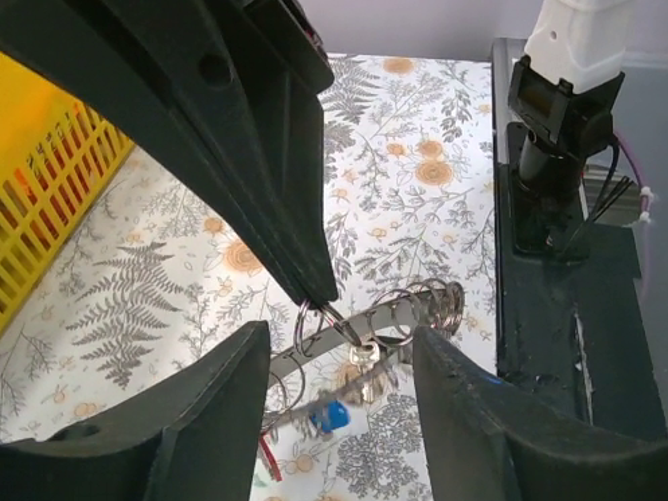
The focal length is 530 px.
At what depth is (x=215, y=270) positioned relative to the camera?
503 mm

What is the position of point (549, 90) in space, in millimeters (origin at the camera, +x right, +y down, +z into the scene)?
(178, -132, 435)

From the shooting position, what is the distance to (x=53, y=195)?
491 mm

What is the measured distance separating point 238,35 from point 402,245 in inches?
14.41

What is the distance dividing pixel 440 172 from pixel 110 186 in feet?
1.187

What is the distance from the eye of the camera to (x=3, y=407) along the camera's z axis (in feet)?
1.380

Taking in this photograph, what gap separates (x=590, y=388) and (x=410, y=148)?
12.67 inches

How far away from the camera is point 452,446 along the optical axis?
9.3 cm

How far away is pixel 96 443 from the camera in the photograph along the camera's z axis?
0.207ft

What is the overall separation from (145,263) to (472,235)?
0.319 metres

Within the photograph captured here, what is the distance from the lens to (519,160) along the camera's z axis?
54.2 cm

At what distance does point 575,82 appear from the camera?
413mm

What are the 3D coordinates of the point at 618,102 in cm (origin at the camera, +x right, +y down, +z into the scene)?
(35.4, -18.3, 64.8)

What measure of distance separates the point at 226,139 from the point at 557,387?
1.178 feet

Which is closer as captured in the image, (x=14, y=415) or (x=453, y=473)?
(x=453, y=473)

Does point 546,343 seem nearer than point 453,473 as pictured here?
No

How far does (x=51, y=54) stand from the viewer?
138mm

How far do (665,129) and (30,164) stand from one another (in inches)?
26.44

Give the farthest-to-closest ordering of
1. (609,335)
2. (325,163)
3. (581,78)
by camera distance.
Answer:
1. (325,163)
2. (609,335)
3. (581,78)

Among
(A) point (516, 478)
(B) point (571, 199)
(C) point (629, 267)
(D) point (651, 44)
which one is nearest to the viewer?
(A) point (516, 478)

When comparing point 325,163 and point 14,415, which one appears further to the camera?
point 325,163

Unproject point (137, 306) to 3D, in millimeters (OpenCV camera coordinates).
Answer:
(-178, 51, 479)

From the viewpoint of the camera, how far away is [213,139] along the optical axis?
0.509 feet
